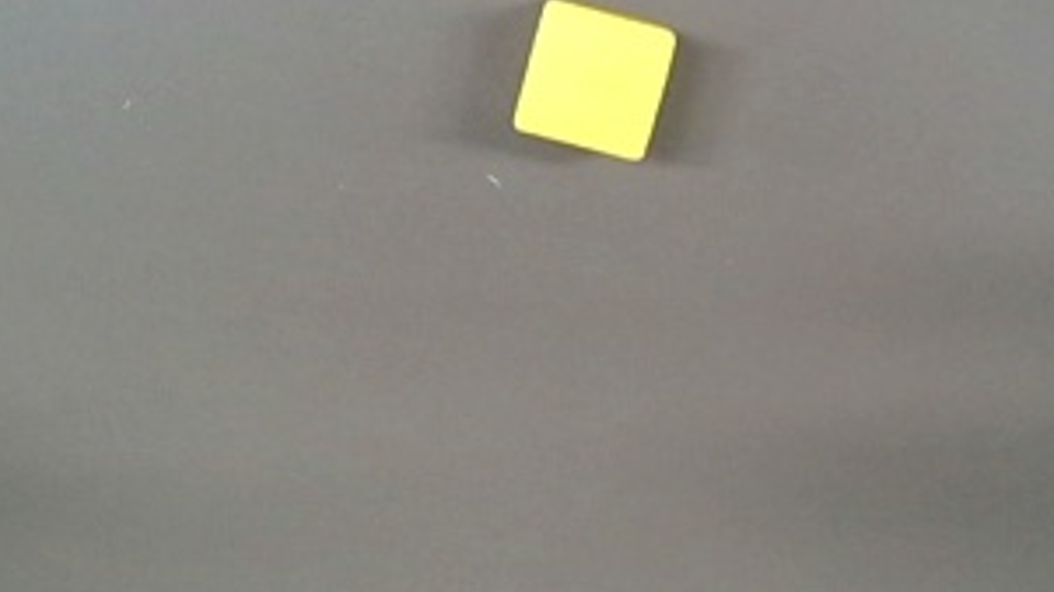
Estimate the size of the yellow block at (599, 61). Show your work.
Actual size ≈ 4.9 cm
Endpoints: (578, 144), (612, 15)
Size in the image = sqrt((612 - 578)^2 + (144 - 15)^2) = 133 px
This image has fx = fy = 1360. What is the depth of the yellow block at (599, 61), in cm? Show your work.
Distance from the camera = focal length * actual size / size in the image = 1360 * 4.9 / 133 = 50.1 cm
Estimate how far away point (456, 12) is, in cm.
54.0
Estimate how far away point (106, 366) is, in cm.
56.3
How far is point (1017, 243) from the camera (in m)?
0.556
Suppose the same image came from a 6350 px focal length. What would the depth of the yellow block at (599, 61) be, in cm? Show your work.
Distance from the camera = focal length * actual size / size in the image = 6350 * 4.9 / 133 = 233.9 cm
